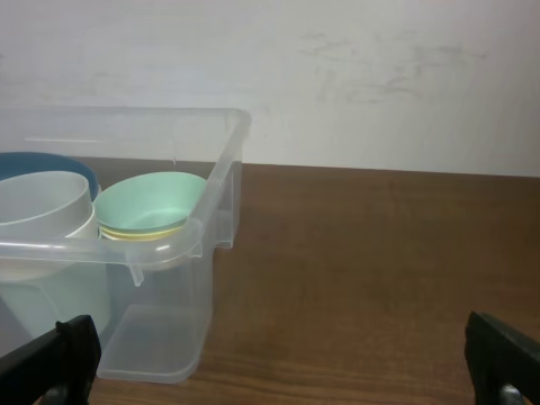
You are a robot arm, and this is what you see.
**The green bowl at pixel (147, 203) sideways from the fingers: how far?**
Just about 0.146 metres left.

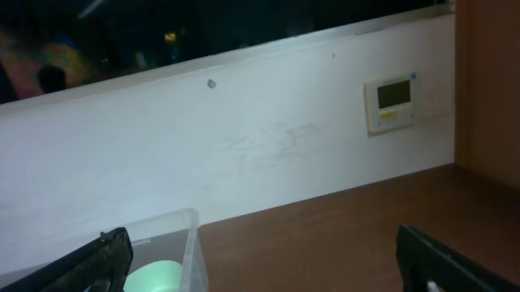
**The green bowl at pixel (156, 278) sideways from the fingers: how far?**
Just about 0.171 metres left.

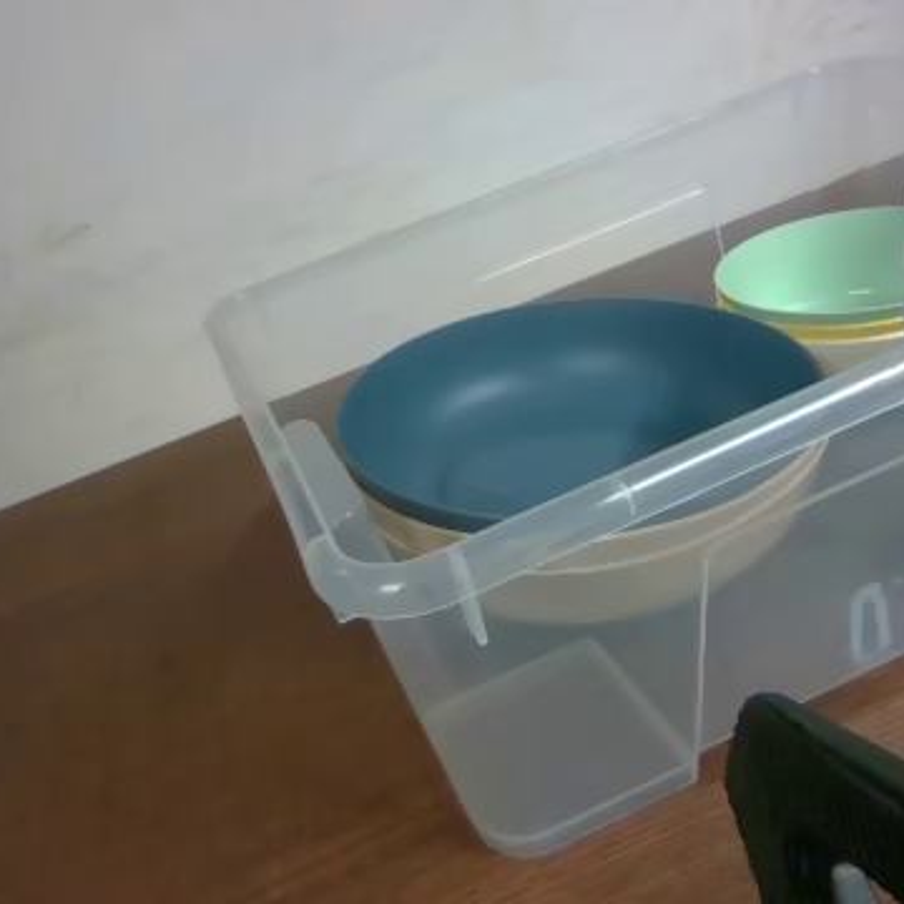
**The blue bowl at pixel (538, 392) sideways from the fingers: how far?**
Just about 0.100 metres right.

